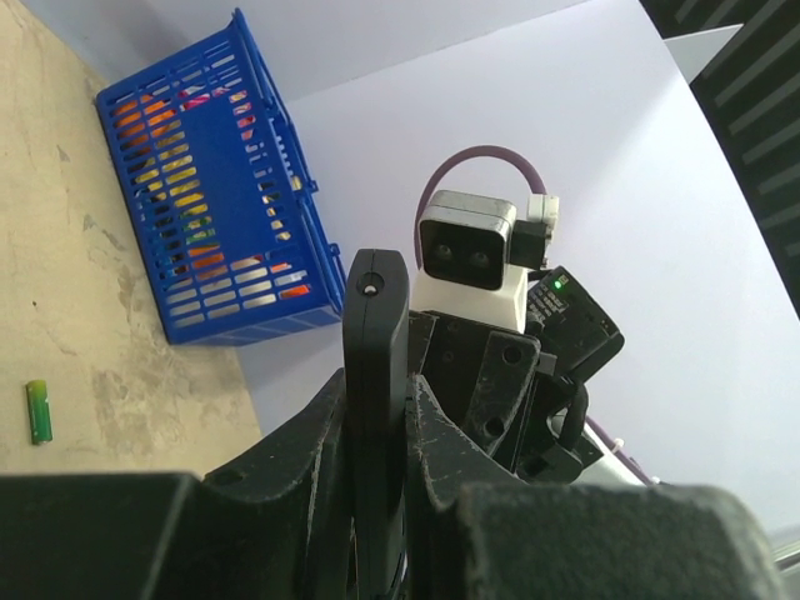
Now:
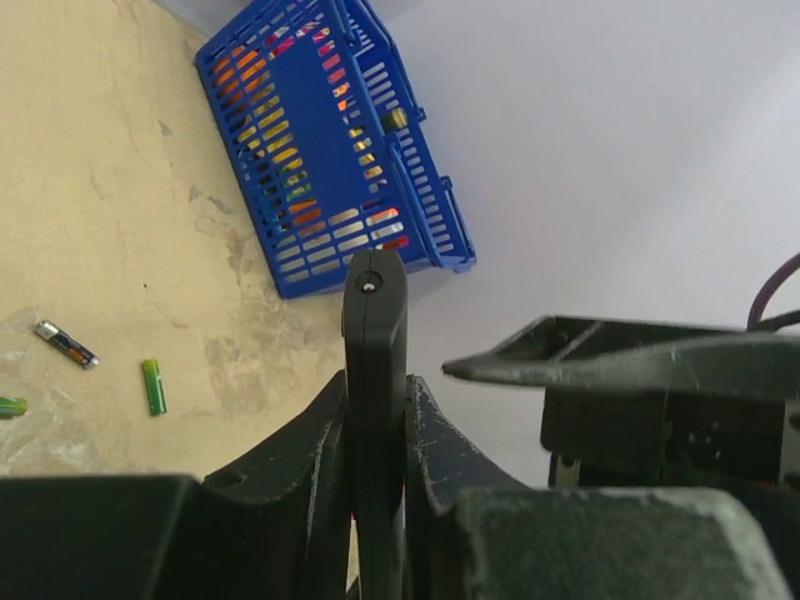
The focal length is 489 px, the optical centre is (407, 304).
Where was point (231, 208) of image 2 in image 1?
[124, 245]
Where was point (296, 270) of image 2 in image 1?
[190, 314]
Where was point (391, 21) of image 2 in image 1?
[288, 104]
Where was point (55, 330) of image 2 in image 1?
out of view
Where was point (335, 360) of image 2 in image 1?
[218, 414]
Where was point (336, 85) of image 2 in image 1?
[249, 142]
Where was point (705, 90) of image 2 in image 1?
[547, 194]
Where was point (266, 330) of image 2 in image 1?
[153, 373]
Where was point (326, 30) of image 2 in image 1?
[243, 93]
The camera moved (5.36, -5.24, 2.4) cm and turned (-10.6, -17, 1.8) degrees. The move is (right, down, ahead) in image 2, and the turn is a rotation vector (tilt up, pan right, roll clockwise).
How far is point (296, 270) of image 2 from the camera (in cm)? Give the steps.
In image 1: (190, 314)
Lens distortion: small
With the camera's turn undone = (190, 314) rotated by (10.6, 17, -1.8) degrees = (345, 229)
Shift in x = 345 − 296 = 49 px
Pixels from centre = 345 − 407 = -62 px
Depth = (focal length × move right − pixels from centre × move ahead) ÷ shift = (489 × 5.36 − (-62) × 2.4) ÷ 49 = (2621.04 − (-148.8)) ÷ 49 = 2769.84 ÷ 49 = 56.5 cm
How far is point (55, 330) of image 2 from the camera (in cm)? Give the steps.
In image 1: out of view, so can't triangulate
Depth by eye ≈ 31.1 cm
